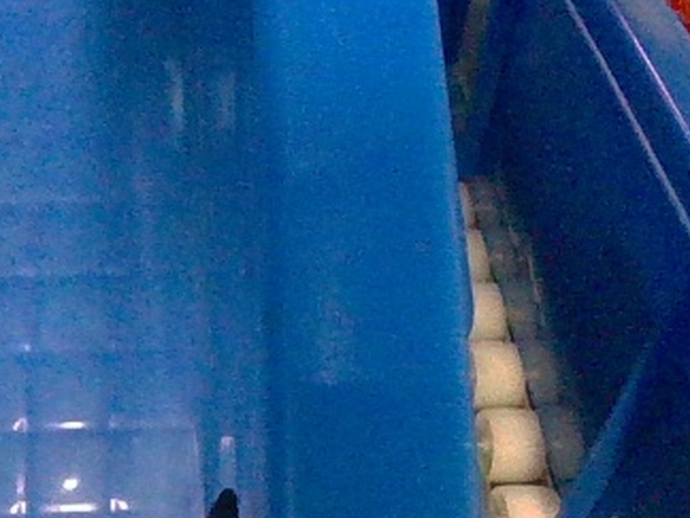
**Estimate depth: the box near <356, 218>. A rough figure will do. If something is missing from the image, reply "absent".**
Approximately 69 mm

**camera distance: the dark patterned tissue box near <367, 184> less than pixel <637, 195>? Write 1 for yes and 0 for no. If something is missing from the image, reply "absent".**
absent

